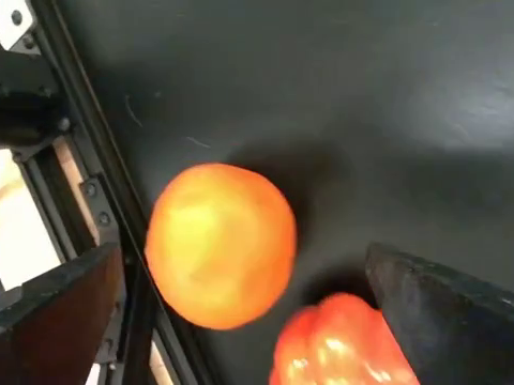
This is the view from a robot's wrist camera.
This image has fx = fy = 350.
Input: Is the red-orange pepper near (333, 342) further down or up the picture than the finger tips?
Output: The red-orange pepper near (333, 342) is further down in the picture.
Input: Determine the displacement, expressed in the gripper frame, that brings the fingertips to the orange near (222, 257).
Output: 0.007 metres to the left, 0.016 metres down and 0.026 metres forward in the hand's frame.
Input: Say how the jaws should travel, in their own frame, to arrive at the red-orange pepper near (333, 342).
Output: Estimate: 0.038 metres to the right, 0.048 metres down and 0.015 metres forward.
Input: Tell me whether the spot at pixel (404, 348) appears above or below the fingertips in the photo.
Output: The spot at pixel (404, 348) appears below the fingertips in the photo.
